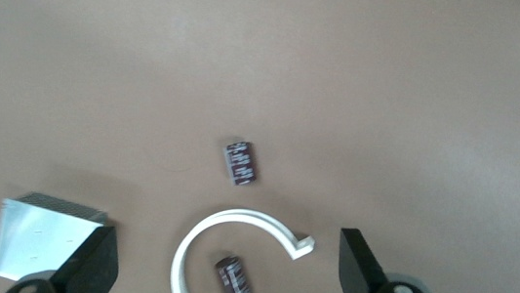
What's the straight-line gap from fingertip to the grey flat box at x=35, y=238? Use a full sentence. The separation between the fingertips and the grey flat box at x=35, y=238 measures 40.2 centimetres.
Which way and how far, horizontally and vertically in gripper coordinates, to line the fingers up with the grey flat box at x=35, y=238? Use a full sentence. The sideways and vertical offset from the gripper's axis to the grey flat box at x=35, y=238 is 25.5 centimetres left and 12.6 centimetres down.
